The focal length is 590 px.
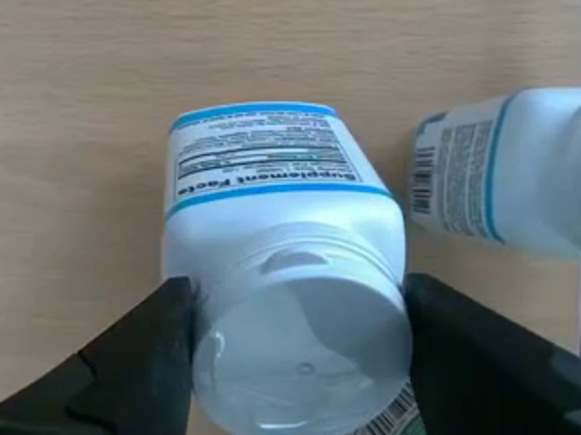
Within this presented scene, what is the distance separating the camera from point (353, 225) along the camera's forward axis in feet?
0.36

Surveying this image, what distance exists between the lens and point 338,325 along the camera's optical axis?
9.7 cm

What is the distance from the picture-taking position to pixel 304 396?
102 millimetres

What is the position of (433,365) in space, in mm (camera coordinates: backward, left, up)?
(-91, -21, -22)

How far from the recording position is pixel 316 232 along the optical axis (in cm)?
10.4

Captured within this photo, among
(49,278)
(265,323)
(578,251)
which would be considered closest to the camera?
(265,323)

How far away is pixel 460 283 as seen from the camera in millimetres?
194

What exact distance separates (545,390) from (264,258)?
47 mm

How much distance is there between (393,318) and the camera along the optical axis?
0.321 ft

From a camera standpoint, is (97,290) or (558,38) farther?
(558,38)

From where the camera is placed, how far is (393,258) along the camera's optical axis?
11.4 centimetres

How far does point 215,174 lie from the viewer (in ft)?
0.39

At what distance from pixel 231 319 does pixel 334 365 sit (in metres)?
0.02

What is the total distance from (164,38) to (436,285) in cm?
11.2

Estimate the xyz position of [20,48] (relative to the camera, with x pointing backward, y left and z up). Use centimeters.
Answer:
(-16.3, 7.7, 4.9)

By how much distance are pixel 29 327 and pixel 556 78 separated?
0.593 feet

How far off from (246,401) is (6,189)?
0.11 metres

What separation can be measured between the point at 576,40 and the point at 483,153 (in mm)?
81

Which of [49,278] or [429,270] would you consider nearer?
[49,278]

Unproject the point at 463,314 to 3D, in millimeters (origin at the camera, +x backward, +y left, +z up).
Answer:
(-90, -25, -14)

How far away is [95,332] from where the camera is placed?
0.568 feet

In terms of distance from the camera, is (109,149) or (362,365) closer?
(362,365)

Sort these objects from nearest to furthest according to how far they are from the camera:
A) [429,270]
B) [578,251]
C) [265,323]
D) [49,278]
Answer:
[265,323], [578,251], [49,278], [429,270]
